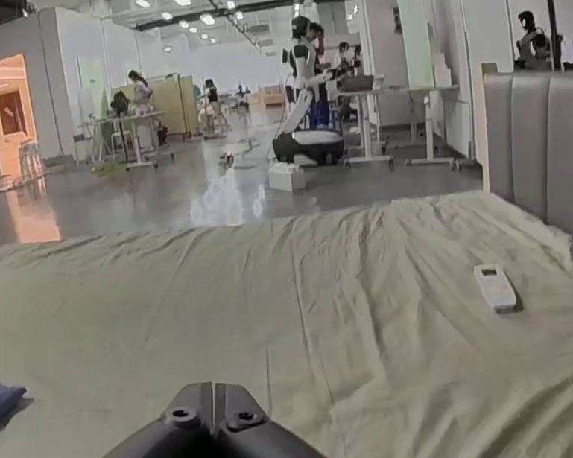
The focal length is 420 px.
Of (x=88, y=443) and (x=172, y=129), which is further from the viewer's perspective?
(x=172, y=129)

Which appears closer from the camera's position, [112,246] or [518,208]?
[518,208]

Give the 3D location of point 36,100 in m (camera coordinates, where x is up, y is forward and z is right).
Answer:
(2.276, 6.345, -4.379)

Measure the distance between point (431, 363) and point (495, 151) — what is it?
78.9 centimetres

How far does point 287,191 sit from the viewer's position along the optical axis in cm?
344.0

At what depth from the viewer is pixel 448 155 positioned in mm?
4041

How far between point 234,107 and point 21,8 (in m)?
4.42

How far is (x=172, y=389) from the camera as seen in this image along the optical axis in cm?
52.2

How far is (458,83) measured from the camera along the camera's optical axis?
357.2cm

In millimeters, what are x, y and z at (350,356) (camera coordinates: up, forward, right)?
(-176, 571, 92)

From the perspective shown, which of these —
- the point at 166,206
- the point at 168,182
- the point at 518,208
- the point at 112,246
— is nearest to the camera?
the point at 518,208

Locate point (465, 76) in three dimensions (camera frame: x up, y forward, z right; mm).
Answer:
(1284, 3352, 1591)

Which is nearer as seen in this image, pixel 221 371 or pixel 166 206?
pixel 221 371

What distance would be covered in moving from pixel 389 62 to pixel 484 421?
591.4 cm

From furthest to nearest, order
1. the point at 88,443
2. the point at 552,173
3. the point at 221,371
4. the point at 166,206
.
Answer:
the point at 166,206, the point at 552,173, the point at 221,371, the point at 88,443

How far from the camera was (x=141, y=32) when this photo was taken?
269.01 inches

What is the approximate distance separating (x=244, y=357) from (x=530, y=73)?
0.90 meters

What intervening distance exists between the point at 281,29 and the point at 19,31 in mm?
4781

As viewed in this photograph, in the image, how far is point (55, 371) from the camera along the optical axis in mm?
553

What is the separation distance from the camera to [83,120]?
6689mm

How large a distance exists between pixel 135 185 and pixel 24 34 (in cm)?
444.3

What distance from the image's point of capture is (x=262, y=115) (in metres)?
6.98

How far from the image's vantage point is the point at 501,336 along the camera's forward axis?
556mm
